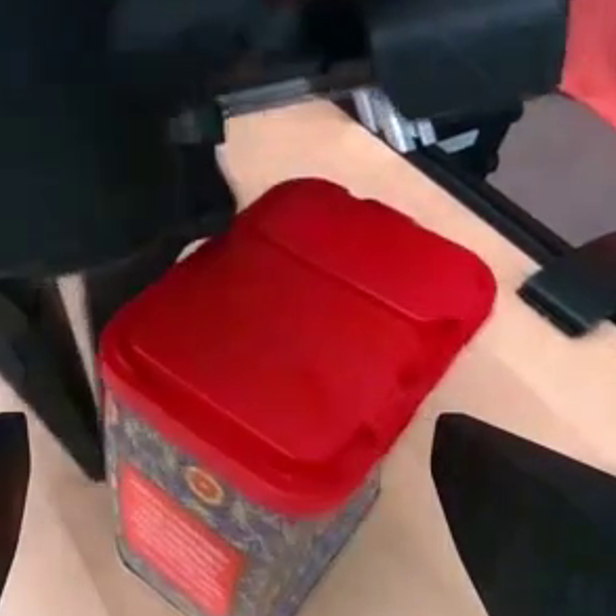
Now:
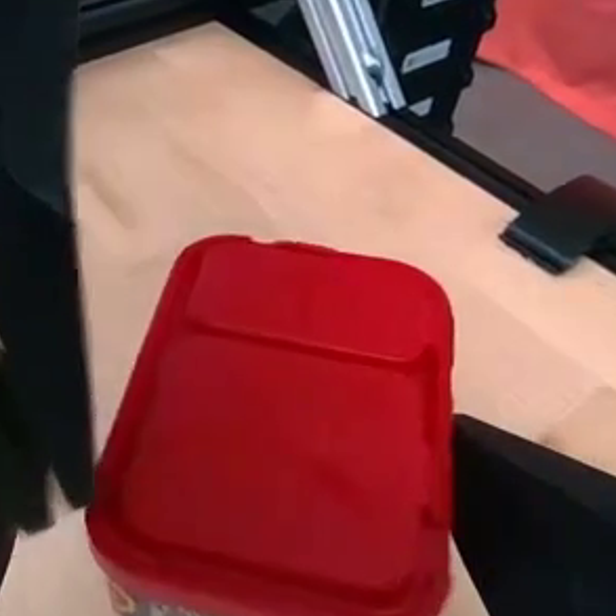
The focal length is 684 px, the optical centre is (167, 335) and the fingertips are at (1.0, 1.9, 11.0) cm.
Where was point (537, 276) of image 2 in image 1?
[550, 336]
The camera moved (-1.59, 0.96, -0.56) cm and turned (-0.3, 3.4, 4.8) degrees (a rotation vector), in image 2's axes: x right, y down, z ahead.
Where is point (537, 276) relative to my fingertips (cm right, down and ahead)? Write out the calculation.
Match in image 1: (550, 336)
Lens distortion: small
With the camera's turn undone = (550, 336) rotated by (0.3, -3.4, -4.8) degrees = (497, 303)
Parallax in x = 497 - 537 = -40 px
Pixels from centre = 497 - 167 = 330 px
Depth = (focal length * move right - pixels from centre * move ahead) / parallax = (684 * (-1.59) - 330 * (-0.56)) / (-40) = (-1087.56 - (-184.8)) / (-40) = -902.76 / (-40) = 22.6 cm
Right of the camera = (x - centre x) * depth / focal length = (537 - 167) * 22.6 / 684 = 12.2 cm
Down from the camera = (y - centre y) * depth / focal length = (276 - 335) * 22.6 / 684 = -1.9 cm
From the fingertips = (right, down, depth) - fingertips = (12.2, -1.9, 22.6) - (1.0, 1.9, 11.0) = (11.2, -3.8, 11.6) cm
Is that point where the fingertips would close? no
